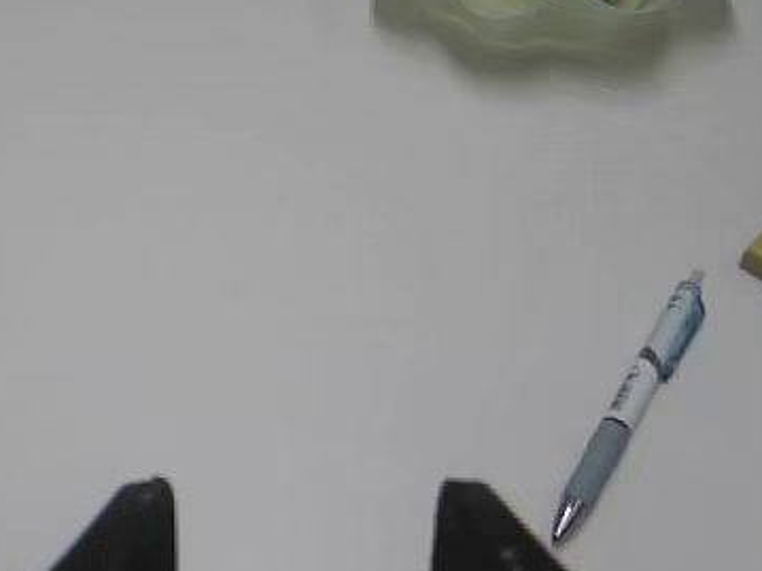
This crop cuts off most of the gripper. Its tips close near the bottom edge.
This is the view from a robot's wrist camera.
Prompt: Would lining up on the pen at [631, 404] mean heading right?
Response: Yes

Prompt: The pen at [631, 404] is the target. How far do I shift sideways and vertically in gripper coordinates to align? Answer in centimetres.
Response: Right 13.3 cm and down 12.0 cm

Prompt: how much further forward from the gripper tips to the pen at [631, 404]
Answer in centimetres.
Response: 26.2 cm

